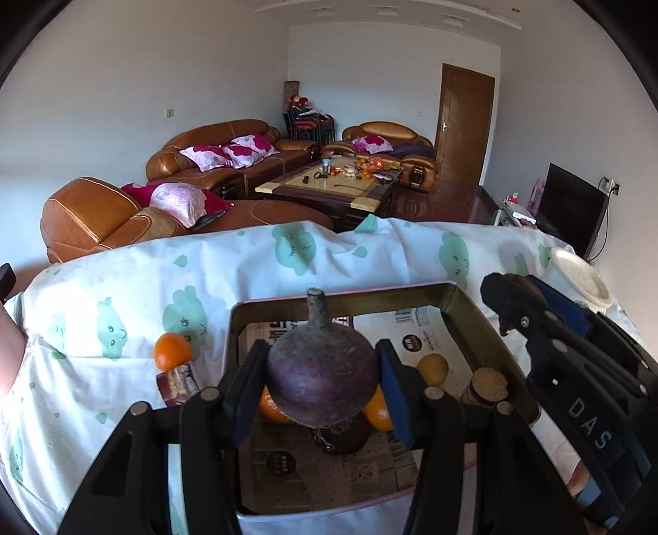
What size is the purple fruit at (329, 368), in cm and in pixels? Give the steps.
Actual size ≈ 4.6 cm
Opposite edges: (279, 337), (372, 396)
Apparent size = √((372 - 279)² + (396 - 337)²) = 110 px
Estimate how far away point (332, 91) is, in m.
3.353
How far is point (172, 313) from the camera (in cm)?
20.1
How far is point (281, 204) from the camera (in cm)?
142.2
